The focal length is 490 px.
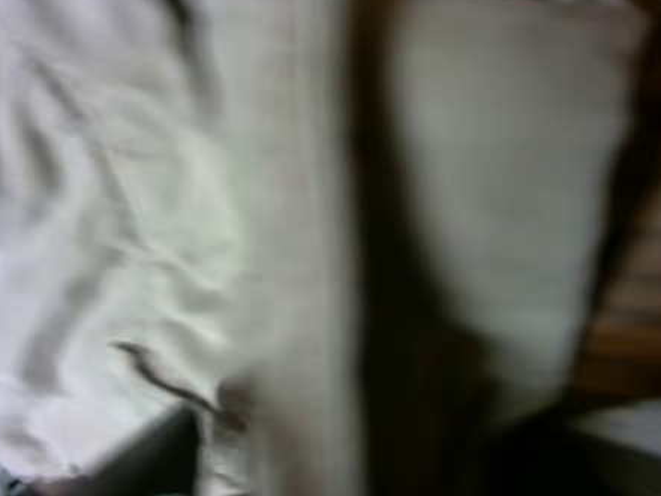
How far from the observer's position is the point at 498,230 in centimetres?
7.0

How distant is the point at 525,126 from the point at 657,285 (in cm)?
3.0

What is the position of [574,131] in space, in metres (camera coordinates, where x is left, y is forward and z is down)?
(-0.032, 0.063, -0.015)

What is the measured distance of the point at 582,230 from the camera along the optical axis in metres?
0.066

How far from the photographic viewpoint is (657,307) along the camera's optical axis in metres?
0.068

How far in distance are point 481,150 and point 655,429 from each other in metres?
0.050

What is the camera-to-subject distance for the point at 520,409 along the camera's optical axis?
3.14 inches

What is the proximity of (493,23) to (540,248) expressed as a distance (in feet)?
0.103

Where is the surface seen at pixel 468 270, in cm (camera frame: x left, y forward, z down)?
(-2.1, 7.3, 0.3)

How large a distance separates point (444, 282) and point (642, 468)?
0.140 ft

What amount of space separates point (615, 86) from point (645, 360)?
1.59 inches

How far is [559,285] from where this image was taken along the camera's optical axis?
2.74 inches

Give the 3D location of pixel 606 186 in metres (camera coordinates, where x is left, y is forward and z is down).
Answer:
(-0.037, 0.064, -0.008)

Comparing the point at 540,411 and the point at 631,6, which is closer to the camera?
the point at 631,6

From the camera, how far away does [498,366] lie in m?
0.077

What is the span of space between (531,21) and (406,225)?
3.2 cm

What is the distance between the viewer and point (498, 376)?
78mm

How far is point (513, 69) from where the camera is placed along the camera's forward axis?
0.063m

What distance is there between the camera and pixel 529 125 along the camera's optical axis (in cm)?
6.4

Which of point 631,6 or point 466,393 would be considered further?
point 466,393
